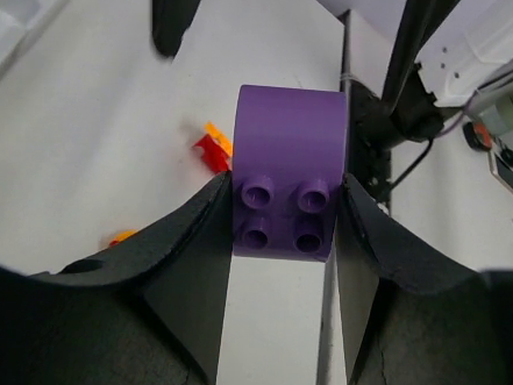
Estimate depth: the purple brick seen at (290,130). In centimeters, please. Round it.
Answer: Roughly 13 cm
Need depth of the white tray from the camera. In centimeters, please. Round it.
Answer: Roughly 36 cm
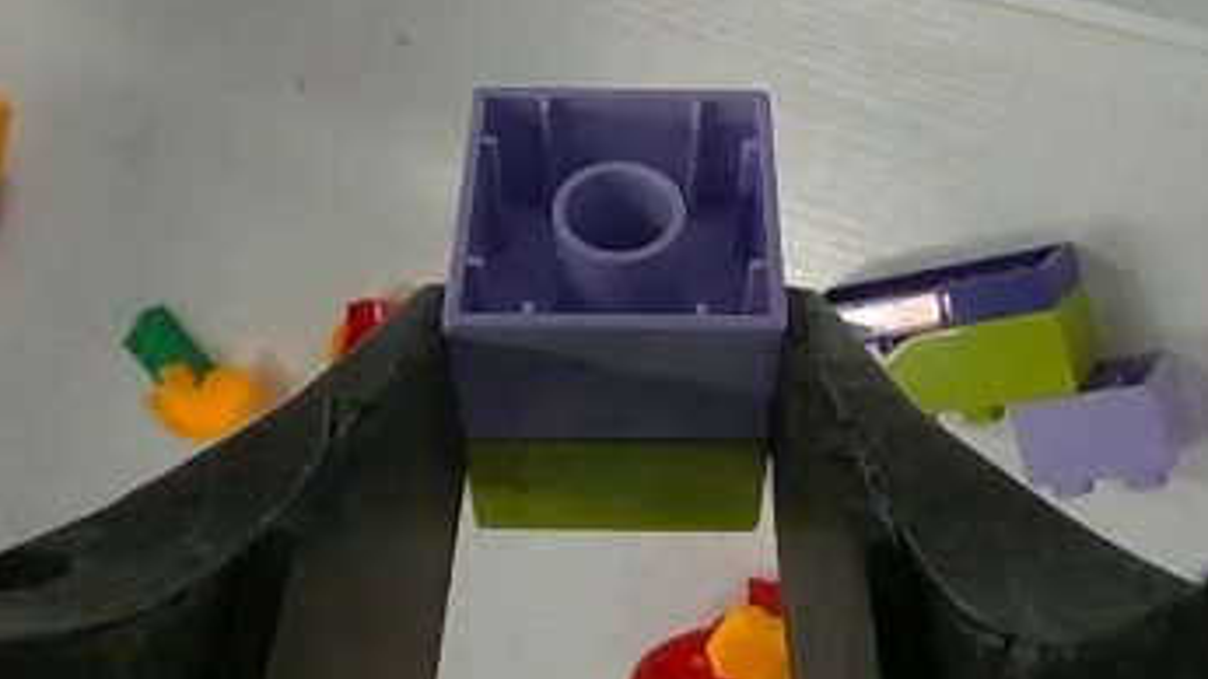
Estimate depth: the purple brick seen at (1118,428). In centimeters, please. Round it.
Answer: Roughly 29 cm
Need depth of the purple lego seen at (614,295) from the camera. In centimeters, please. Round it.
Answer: Roughly 14 cm
